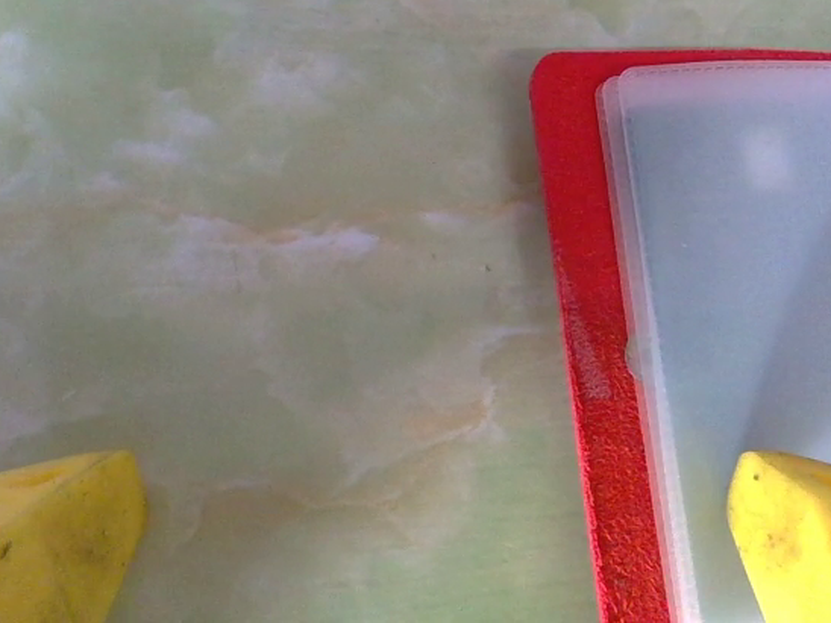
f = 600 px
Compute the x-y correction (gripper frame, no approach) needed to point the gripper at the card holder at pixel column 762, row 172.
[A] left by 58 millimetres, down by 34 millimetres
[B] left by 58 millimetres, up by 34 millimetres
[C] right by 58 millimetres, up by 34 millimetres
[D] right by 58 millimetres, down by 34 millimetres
C

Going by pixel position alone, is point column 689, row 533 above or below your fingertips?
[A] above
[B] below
B

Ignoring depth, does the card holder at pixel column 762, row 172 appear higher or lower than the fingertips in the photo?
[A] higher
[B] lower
A

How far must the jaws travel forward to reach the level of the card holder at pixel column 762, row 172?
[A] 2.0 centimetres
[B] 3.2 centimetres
B

